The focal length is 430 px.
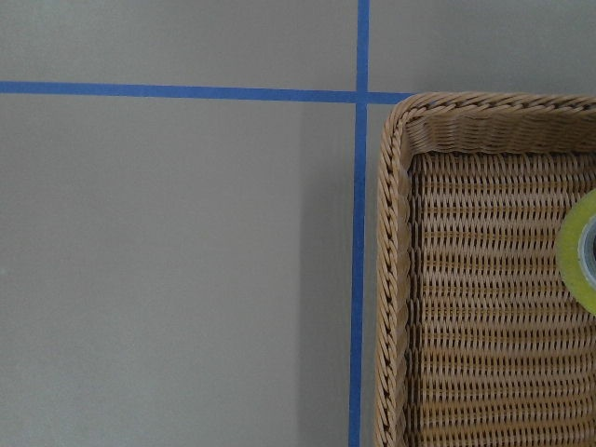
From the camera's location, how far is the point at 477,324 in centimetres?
35.8

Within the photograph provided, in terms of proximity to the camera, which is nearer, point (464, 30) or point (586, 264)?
point (586, 264)

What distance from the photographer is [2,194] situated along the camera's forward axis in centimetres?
36.8

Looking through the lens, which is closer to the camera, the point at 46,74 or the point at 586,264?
the point at 586,264

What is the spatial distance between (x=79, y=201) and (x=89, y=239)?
1.33 inches

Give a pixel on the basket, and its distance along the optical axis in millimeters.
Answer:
[396, 280], 304 millimeters

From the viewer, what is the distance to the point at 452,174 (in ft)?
1.180

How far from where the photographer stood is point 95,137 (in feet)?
1.214

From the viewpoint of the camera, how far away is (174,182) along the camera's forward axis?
1.222 ft

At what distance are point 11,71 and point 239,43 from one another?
196 mm

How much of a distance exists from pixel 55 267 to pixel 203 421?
0.603 feet

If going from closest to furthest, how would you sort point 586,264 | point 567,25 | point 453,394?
1. point 586,264
2. point 453,394
3. point 567,25

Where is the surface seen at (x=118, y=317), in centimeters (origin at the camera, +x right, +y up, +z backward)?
(-15.4, -7.9, -37.2)

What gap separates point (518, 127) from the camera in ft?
1.079

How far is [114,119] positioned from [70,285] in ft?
0.483

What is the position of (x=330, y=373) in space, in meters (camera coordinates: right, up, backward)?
(0.028, -0.130, -0.378)

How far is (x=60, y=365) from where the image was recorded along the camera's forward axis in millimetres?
371

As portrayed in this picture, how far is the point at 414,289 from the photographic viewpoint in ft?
1.169

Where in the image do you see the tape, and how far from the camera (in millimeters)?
[581, 251], 318 millimeters
